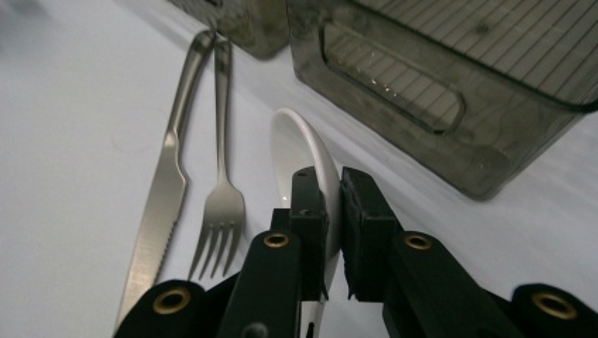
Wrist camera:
The distance separating pixel (40,58) and the knife located at (158,204) is roughly 19.9 centimetres.
As far as I can tell, the fork located at (222,190) is 17.9 centimetres from the camera.
The knife located at (158,204) appears at a camera distance of 17.8 centimetres.
The 3D distance between pixel (119,34) and the fork located at (222,190) comes to 19.4 centimetres.
In this image, the depth of pixel (322,111) is roughly 20.1 centimetres.
In this photo, of pixel (292,72) and pixel (226,196), the more distant one is pixel (292,72).
The camera depth at pixel (40,58) is 26.0 centimetres.
